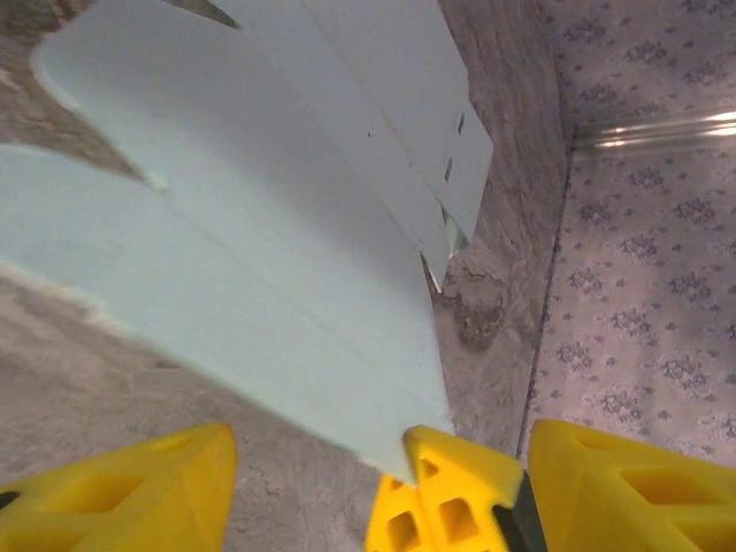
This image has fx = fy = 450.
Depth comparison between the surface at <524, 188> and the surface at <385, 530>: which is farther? surface at <524, 188>
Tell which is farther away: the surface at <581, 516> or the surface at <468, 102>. surface at <468, 102>
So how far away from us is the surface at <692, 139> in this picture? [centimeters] 66.1
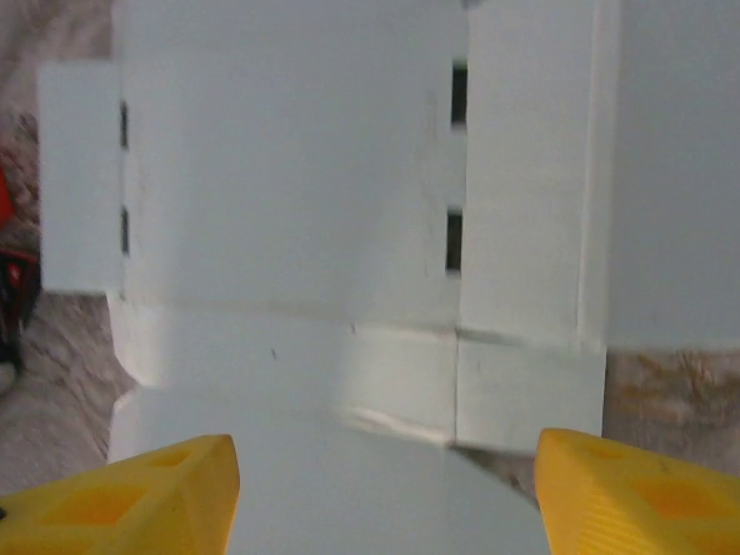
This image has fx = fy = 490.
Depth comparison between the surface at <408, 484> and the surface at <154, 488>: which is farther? surface at <408, 484>
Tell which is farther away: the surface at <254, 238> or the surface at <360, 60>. surface at <254, 238>
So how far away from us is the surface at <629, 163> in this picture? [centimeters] 13.6
